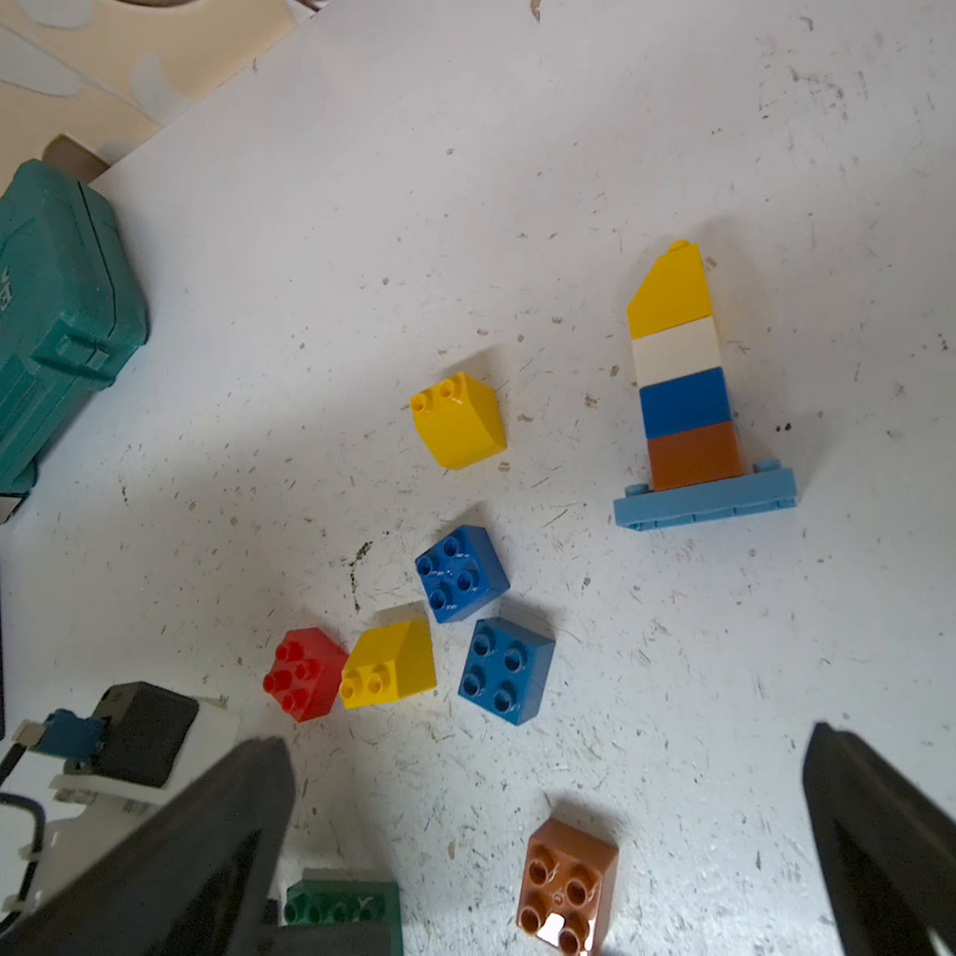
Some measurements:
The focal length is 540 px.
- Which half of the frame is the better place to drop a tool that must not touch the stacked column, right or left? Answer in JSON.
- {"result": "left"}
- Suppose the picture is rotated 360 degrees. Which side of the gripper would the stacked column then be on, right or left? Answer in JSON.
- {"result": "right"}
